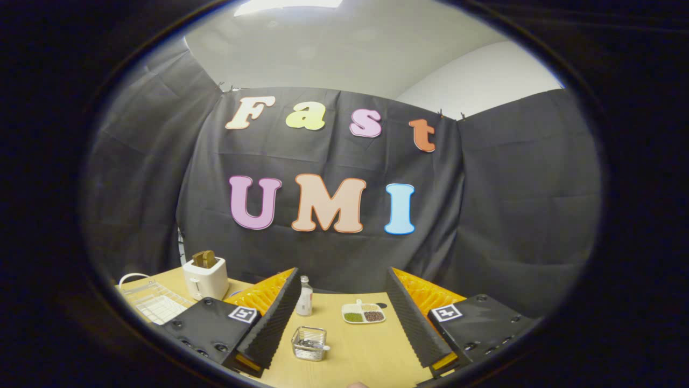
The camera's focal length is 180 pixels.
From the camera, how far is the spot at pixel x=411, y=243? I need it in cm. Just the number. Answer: 89.2
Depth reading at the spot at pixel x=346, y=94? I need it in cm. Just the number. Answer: 105.6
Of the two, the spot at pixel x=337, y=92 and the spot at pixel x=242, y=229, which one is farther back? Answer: spot at pixel x=337, y=92
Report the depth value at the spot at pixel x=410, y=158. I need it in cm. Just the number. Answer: 103.3
